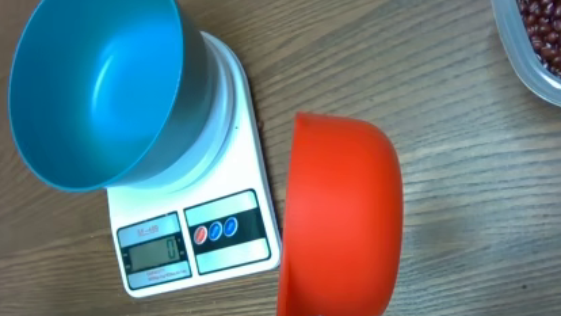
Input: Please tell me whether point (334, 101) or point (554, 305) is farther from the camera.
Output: Point (334, 101).
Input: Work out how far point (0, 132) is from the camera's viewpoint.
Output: 20.0 in.
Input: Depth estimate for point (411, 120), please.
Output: 12.5 in.
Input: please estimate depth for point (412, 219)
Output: 12.0 in.
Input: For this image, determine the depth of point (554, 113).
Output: 11.0 in.
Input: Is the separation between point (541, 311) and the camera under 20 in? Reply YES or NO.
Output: YES.
